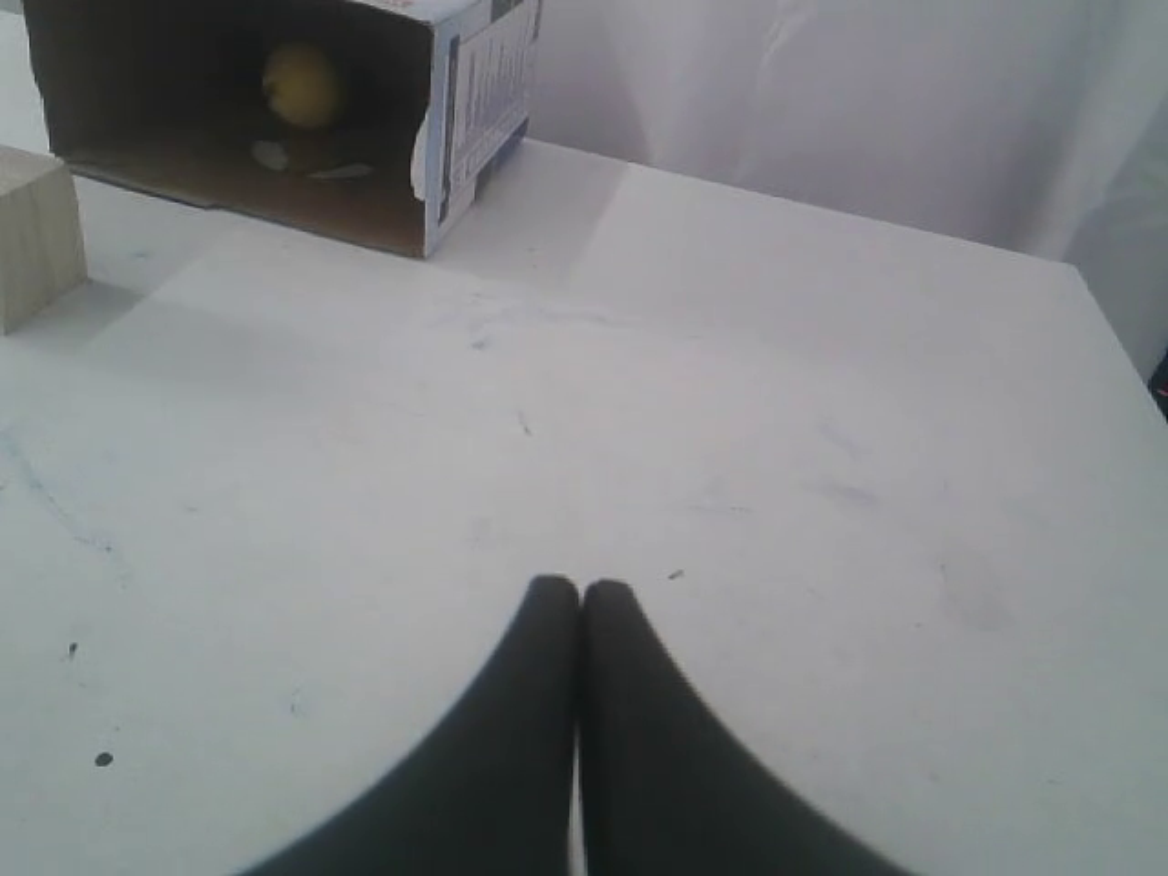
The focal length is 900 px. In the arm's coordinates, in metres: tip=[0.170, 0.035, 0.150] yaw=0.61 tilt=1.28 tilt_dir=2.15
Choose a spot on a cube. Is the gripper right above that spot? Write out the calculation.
Cube: pixel (35, 234)
Where the gripper would land: below the image
Offset right in the image ≈ -0.238 m
Offset up in the image ≈ 0.305 m
Image right, in the arm's axes = (cos(yaw), sin(yaw)) = (cos(0.61), sin(0.61)) = (0.820, 0.573)
Image up, in the arm's axes = (-sin(yaw), cos(yaw)) = (-0.573, 0.820)
Move = offset right × image right + offset up × image up = -0.238 × (0.820, 0.573) + 0.305 × (-0.573, 0.820) = (-0.370, 0.114) m
Goal = tip + move = (0.170, 0.035) + (-0.370, 0.114) = (-0.200, 0.149) m
Length of the move = √((-0.370)² + 0.114²) = 0.387 m
Lined up (within 0.02 m)? 0.387 ≥ 0.02, so no
